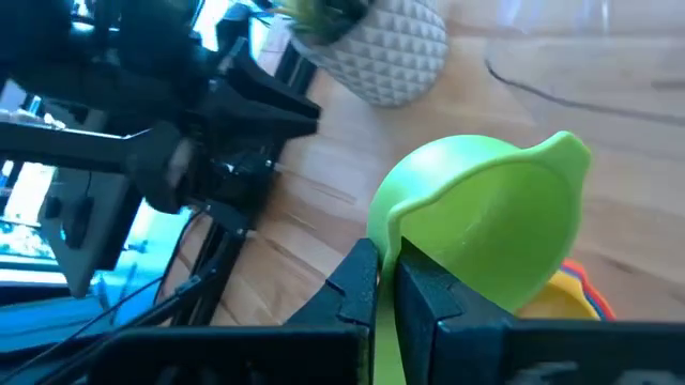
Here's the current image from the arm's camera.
farther from camera: the green measuring cup seen at column 482, row 230 or the spot at pixel column 89, row 64?
The spot at pixel column 89, row 64.
I'm checking: the spot at pixel column 533, row 181 further than 60mm from the camera? Write 1 for yes and 0 for no.
1
The spot at pixel column 18, row 60 is less than 80mm from camera, true? Write 1 for yes and 0 for no.
0
The spot at pixel column 11, row 317 nearer to the lens than the spot at pixel column 404, row 288? Write 1 for yes and 0 for no.
0
Would you say the spot at pixel column 578, row 107 sits under 240mm away from the camera? Write 1 for yes and 0 for no.
0
Work out how far the spot at pixel column 10, row 195 is from the camera's viewpoint. Answer in millimetres.
Roughly 2217mm.
